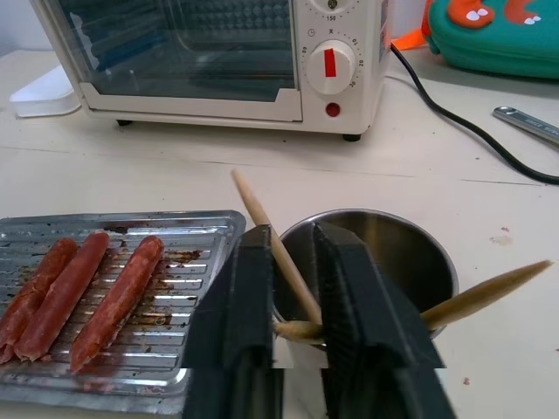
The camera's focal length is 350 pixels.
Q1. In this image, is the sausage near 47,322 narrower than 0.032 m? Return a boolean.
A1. True

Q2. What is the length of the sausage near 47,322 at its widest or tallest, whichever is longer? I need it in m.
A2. Roughly 0.09 m.

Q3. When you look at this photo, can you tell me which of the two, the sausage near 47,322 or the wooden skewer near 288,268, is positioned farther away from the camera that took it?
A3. The sausage.

